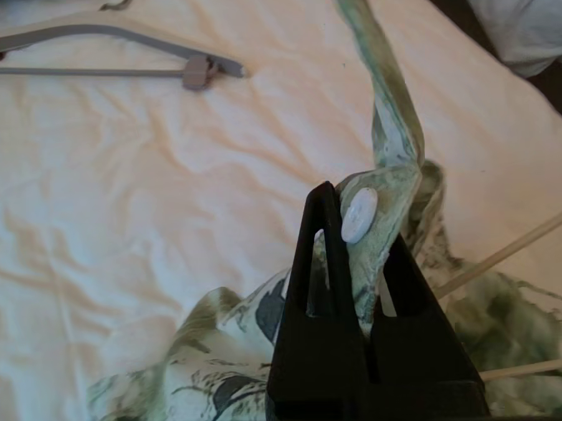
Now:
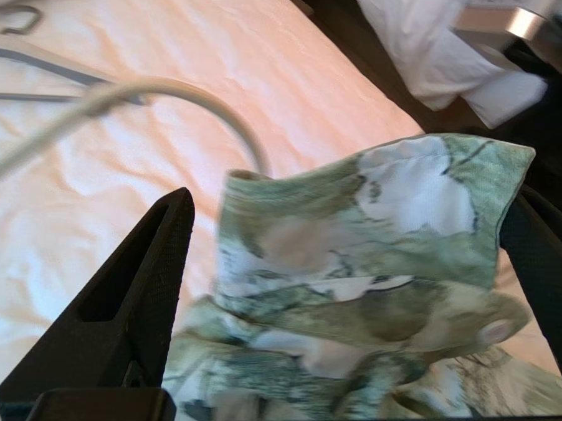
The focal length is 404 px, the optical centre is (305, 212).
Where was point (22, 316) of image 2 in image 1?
[149, 294]
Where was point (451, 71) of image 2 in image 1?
[553, 32]
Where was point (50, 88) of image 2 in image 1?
[152, 63]
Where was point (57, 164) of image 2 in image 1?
[166, 140]
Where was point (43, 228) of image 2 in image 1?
[160, 205]
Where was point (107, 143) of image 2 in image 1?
[212, 118]
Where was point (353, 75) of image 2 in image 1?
[462, 40]
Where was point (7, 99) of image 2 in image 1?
[112, 76]
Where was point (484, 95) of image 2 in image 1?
out of view
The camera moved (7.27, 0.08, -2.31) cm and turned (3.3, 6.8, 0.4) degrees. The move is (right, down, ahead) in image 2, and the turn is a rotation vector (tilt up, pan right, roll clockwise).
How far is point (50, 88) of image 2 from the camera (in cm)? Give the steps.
In image 1: (152, 63)
Lens distortion: small
With the camera's turn undone = (152, 63) rotated by (-3.3, -6.8, -0.4) degrees = (97, 83)
Parallax in x = 97 - 50 = 47 px
Pixels from centre = 97 - 305 = -208 px
Depth = (focal length · move right - pixels from centre · move ahead) / parallax = (404 · 7.27 - (-208) · (-2.31)) / 47 = (2937.08 - 480.48) / 47 = 2456.6 / 47 = 52.3 cm
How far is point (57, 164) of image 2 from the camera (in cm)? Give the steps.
In image 1: (166, 140)
Lens distortion: small
With the camera's turn undone = (166, 140) rotated by (-3.3, -6.8, -0.4) degrees = (111, 162)
Parallax in x = 111 - 57 = 54 px
Pixels from centre = 111 - 305 = -194 px
Depth = (focal length · move right - pixels from centre · move ahead) / parallax = (404 · 7.27 - (-194) · (-2.31)) / 54 = (2937.08 - 448.14) / 54 = 2488.94 / 54 = 46.1 cm
